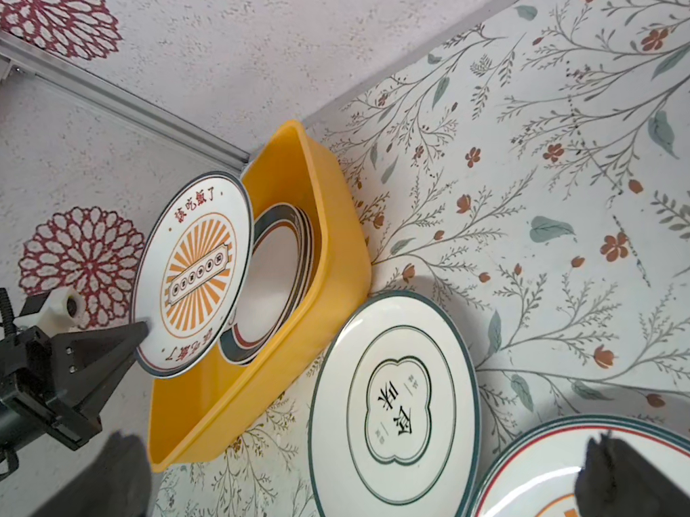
Q: If a curtain were drawn across the photo starting from the right edge, would the yellow plastic bin at (218, 418) be hidden before the centre is?
A: no
Q: To slide the yellow plastic bin at (218, 418) toward the centre of the photo, which side of it should I push, left or right?
A: left
Q: Between saying the top plate at (200, 240) is on the photo's right and saying it is on the photo's left, which is accurate, the first or the second?
A: the second
